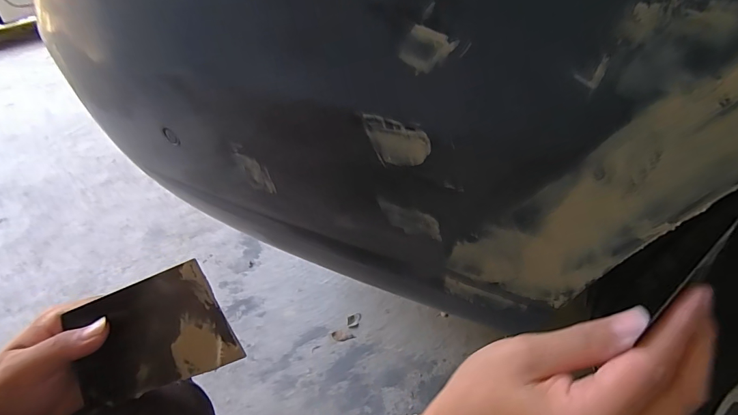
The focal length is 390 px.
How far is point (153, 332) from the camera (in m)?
0.262
